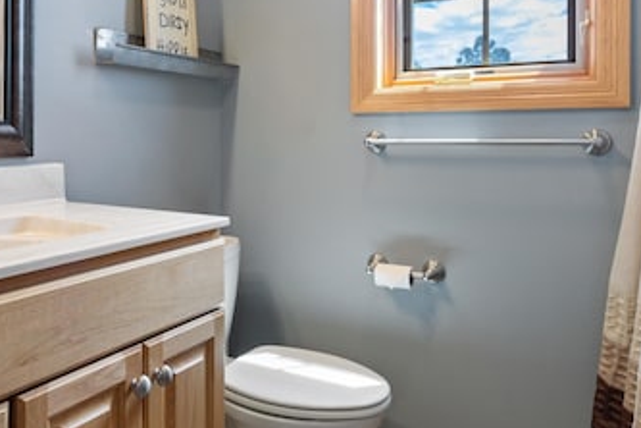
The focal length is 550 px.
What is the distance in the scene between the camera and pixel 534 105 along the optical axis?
63.6 inches

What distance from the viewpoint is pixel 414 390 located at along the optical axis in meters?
1.89

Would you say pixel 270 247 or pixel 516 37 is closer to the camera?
pixel 516 37

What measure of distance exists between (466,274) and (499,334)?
0.61 feet

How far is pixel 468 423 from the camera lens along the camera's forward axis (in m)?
1.83

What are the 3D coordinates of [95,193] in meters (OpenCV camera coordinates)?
(-0.66, -0.06, 1.56)

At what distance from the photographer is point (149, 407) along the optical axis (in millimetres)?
1048

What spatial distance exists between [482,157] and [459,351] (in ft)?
1.95

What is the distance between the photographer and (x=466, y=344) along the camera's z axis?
1.80m

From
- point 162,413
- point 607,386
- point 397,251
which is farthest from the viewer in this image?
point 397,251

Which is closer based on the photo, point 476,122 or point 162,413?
point 162,413

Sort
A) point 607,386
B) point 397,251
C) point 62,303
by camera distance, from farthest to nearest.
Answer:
point 397,251 → point 607,386 → point 62,303

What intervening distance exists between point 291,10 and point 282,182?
62cm

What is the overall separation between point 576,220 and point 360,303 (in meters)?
0.70

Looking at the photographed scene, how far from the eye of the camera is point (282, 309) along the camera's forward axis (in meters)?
2.05

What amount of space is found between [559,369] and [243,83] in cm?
134

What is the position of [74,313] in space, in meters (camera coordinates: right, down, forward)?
(-0.39, 0.16, 0.86)

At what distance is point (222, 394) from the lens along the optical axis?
1275 millimetres

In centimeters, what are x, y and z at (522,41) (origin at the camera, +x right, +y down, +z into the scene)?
(61, -54, 172)

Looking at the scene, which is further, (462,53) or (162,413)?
(462,53)

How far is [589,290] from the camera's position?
1638mm

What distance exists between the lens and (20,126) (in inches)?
51.1

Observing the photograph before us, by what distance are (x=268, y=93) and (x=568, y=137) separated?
970 millimetres
